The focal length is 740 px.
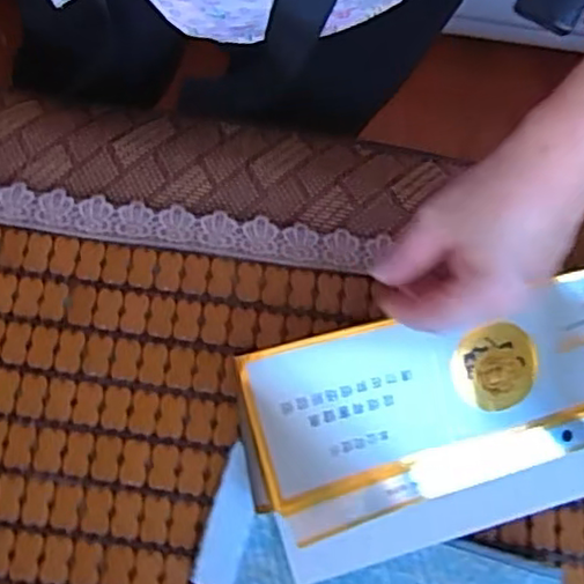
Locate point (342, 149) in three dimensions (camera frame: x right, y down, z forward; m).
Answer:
(0.037, -0.107, 0.544)

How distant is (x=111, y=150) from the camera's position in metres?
0.521

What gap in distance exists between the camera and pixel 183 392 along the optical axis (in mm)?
484

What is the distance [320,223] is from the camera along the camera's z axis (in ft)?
1.695

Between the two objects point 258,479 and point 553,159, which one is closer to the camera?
point 553,159

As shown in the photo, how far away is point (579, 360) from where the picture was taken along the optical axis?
1.577ft

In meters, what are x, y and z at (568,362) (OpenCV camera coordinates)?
(0.170, 0.041, 0.479)

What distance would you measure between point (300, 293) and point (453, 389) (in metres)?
0.116

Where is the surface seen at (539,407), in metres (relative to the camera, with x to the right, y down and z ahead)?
(0.150, 0.068, 0.476)

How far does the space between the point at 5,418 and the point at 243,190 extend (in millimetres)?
219

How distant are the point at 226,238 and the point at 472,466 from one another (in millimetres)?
211

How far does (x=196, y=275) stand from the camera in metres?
0.499

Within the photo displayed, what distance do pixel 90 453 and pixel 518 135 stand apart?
317mm

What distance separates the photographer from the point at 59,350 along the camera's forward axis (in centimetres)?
48.1

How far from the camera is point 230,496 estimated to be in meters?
0.466

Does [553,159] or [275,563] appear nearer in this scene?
[553,159]

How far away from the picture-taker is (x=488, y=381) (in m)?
0.466

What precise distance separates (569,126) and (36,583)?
39.0 centimetres

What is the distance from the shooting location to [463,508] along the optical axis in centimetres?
48.1

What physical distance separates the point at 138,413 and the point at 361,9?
28.8 centimetres
